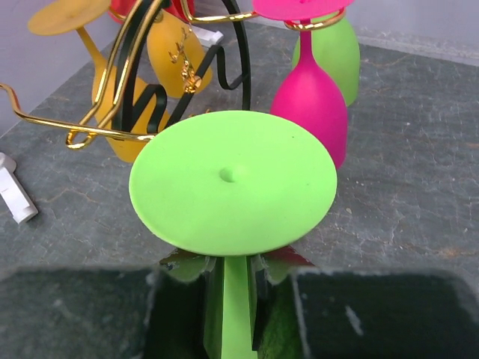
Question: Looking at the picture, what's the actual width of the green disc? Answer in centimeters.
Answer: 7

